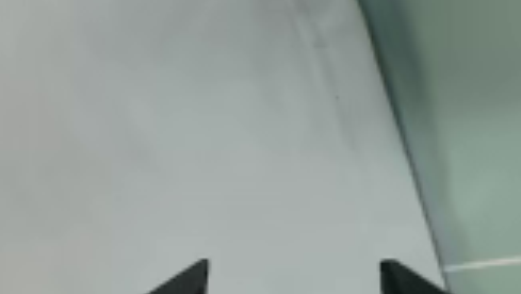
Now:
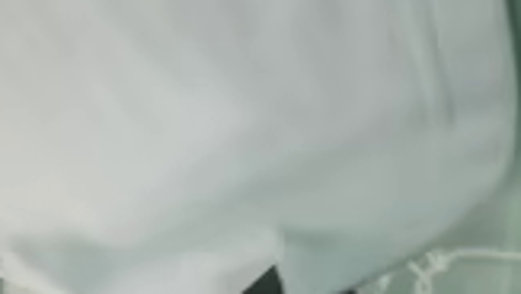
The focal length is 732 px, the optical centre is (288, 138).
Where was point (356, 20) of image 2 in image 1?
[291, 104]
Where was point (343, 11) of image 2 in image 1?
[281, 98]
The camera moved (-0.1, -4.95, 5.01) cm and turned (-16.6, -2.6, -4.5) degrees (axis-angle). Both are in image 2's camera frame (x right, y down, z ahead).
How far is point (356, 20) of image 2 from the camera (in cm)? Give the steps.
Same point in image 1: (291, 104)
Lens distortion: small
With the camera's turn undone = (291, 104) rotated by (16.6, 2.6, 4.5) degrees = (337, -116)
Disparity in y = -116 - 20 = -136 px
Pixels from centre = -116 - 138 = -254 px
Depth = (focal length * move down - pixels from centre * move ahead) / disparity = (732 * (-4.95) - (-254) * 5.01) / (-136) = (-3623.4 - (-1272.54)) / (-136) = -2350.86 / (-136) = 17.3 cm
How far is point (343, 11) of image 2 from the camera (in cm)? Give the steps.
Same point in image 1: (281, 98)
Lens distortion: small
With the camera's turn undone = (281, 98) rotated by (16.6, 2.6, 4.5) degrees = (327, -124)
Disparity in y = -124 - 11 = -135 px
Pixels from centre = -124 - 138 = -262 px
Depth = (focal length * move down - pixels from centre * move ahead) / disparity = (732 * (-4.95) - (-262) * 5.01) / (-135) = (-3623.4 - (-1312.62)) / (-135) = -2310.78 / (-135) = 17.1 cm
